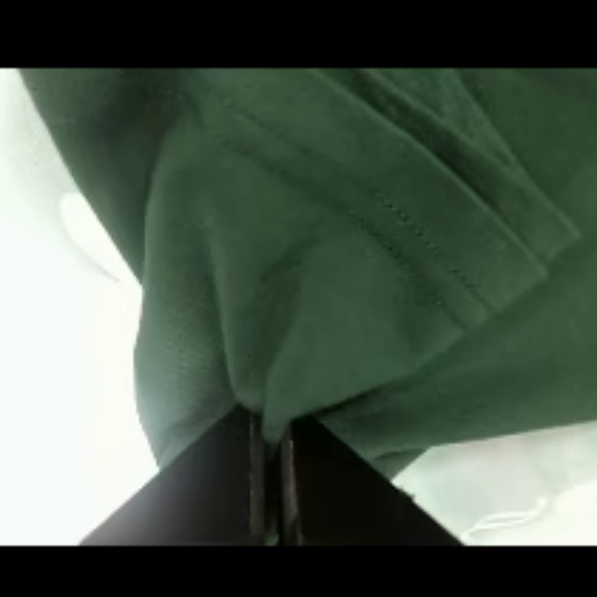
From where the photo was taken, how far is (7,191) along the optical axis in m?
0.169

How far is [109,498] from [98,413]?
0.037 m

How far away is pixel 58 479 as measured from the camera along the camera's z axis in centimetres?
21.8

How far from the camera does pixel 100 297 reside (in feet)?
0.614

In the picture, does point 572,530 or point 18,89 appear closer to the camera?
point 18,89

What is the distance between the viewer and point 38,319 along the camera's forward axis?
0.618ft

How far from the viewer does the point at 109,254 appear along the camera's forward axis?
18.1 centimetres

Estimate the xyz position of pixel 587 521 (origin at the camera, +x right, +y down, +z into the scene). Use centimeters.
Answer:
(11.1, 8.6, 26.3)

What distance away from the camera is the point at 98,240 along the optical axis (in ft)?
0.585

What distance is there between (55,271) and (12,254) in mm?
11

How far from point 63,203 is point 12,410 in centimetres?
7.1

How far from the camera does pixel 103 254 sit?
0.593 feet

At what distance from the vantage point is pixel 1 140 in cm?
16.3

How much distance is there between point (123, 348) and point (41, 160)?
0.191ft

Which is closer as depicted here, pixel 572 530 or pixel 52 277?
pixel 52 277

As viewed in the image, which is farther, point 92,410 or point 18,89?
point 92,410

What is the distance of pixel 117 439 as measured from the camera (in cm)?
21.4

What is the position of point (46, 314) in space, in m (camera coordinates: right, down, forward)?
(-0.070, 0.004, 0.188)

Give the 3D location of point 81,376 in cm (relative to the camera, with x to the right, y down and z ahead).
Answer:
(-6.4, 2.3, 20.0)

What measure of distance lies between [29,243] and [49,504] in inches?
3.81
